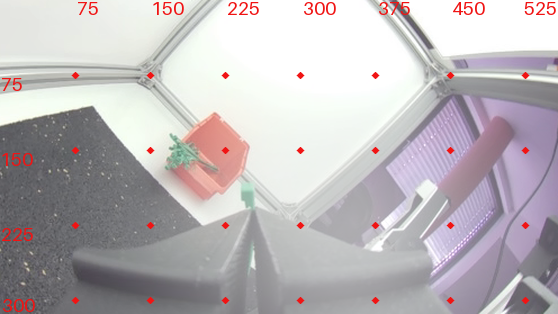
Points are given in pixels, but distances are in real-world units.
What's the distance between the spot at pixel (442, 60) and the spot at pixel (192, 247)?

Approximately 0.923 m.

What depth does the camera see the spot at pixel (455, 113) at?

Approximately 2.506 m.

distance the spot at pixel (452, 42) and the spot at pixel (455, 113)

Approximately 2.515 m.

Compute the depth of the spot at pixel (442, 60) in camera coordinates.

Approximately 0.687 m.

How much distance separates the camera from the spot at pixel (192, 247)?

Approximately 0.056 m.

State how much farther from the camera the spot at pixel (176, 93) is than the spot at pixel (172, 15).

Approximately 0.168 m.

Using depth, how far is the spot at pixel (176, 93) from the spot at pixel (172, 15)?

Approximately 0.272 m.

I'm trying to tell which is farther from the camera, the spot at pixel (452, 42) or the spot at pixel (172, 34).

The spot at pixel (172, 34).

